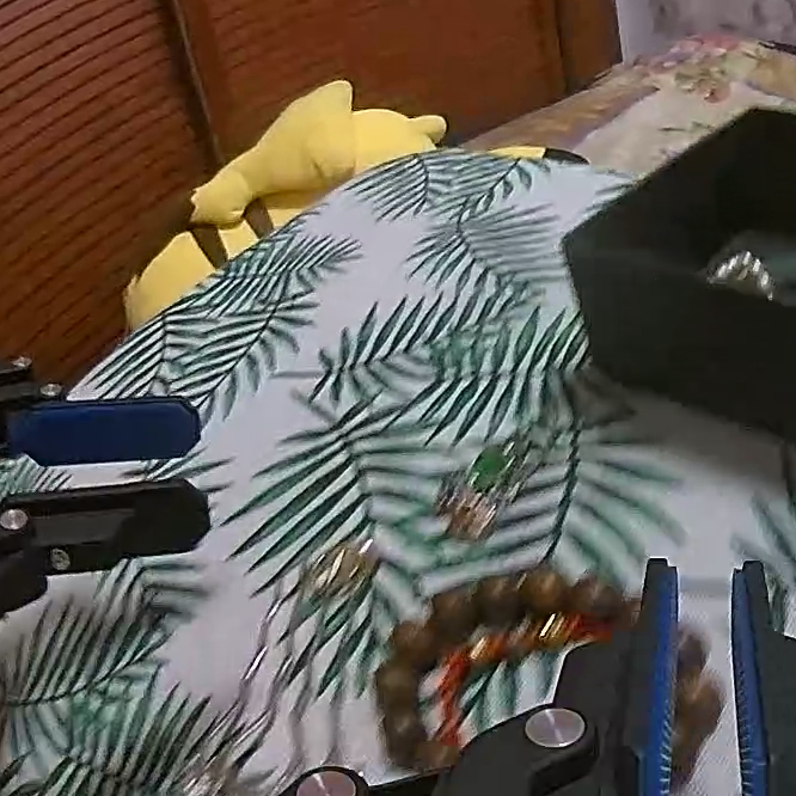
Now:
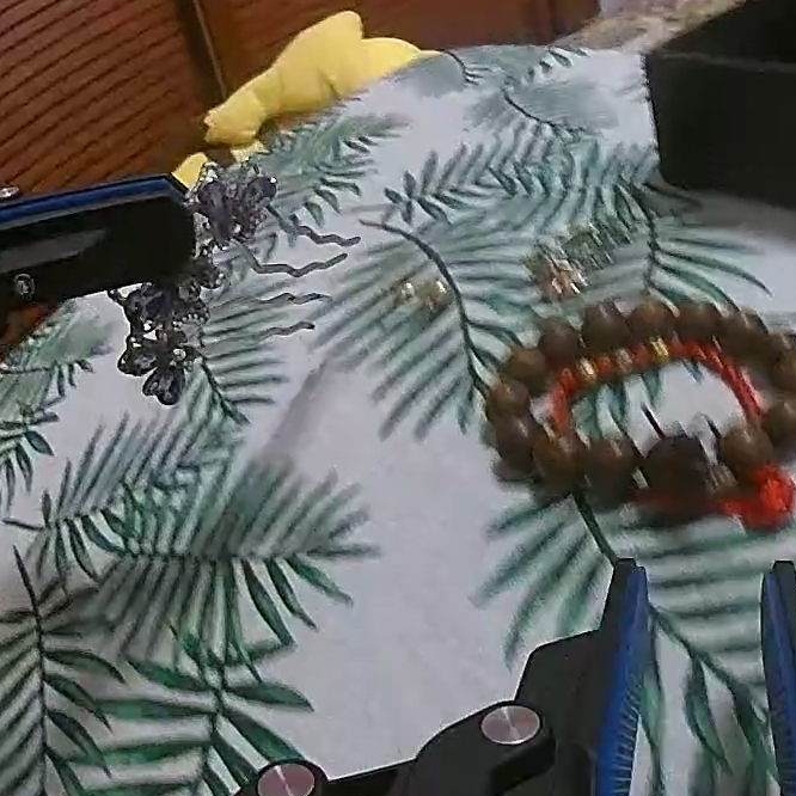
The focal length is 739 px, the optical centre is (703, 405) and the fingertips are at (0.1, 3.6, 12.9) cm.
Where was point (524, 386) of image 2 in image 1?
[411, 669]
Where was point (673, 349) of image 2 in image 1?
[569, 630]
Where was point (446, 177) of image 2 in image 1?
[380, 342]
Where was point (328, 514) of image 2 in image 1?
[236, 764]
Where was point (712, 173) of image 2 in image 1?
[647, 376]
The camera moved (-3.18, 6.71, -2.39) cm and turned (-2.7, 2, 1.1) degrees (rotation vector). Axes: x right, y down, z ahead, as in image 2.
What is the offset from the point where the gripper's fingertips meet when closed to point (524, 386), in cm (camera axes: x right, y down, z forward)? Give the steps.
Same point in image 1: (411, 669)
Lens distortion: too large to triangulate
Depth by eye ≈ 19.8 cm
Right of the camera = (x − centre x) × depth ÷ focal length = (524 − 703) × 19.8 ÷ 739 = -4.8 cm
Down from the camera = (y − centre y) × depth ÷ focal length = (386 − 405) × 19.8 ÷ 739 = -0.5 cm
Offset = (right, down, depth) − fingertips = (-4.8, -0.5, 19.8) − (0.1, 3.6, 12.9) = (-4.9, -4.1, 6.9) cm
Between the fingers? no
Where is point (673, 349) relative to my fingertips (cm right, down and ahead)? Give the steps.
Same point in image 1: (569, 630)
Lens distortion: small
Without the rotation = (569, 630) rotated by (2.7, -2, -1.1) degrees = (548, 597)
Parallax in y = 597 − 349 = 248 px
Pixels from centre = 597 − 405 = 192 px
Depth = (focal length × move down − pixels from centre × move ahead) ÷ parallax = (739 × 6.71 − 192 × (-2.39)) ÷ 248 = (4958.69 − (-458.88)) ÷ 248 = 5417.57 ÷ 248 = 21.8 cm
Right of the camera = (x − centre x) × depth ÷ focal length = (673 − 703) × 21.8 ÷ 739 = -0.9 cm
Down from the camera = (y − centre y) × depth ÷ focal length = (349 − 405) × 21.8 ÷ 739 = -1.7 cm
Offset = (right, down, depth) − fingertips = (-0.9, -1.7, 21.8) − (0.1, 3.6, 12.9) = (-1.0, -5.3, 8.9) cm
Between the fingers? no
